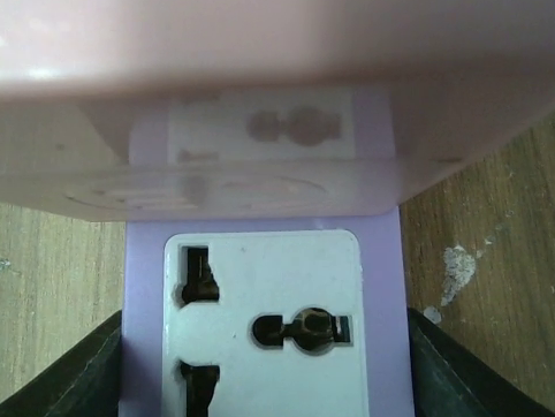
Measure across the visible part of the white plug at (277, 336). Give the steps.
True span: about 3.4 cm
Opposite edges: (162, 336), (364, 336)
Apparent span = 364 - 162 = 202 px
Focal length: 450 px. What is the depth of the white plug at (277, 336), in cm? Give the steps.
Depth = focal length * true span / apparent span = 450 * 3.4 / 202 = 7.6 cm
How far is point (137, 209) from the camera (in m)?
0.07
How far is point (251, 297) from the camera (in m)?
0.08
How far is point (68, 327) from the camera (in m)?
0.11
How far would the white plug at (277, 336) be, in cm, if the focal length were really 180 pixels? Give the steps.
Depth = focal length * true span / apparent span = 180 * 3.4 / 202 = 3.0 cm
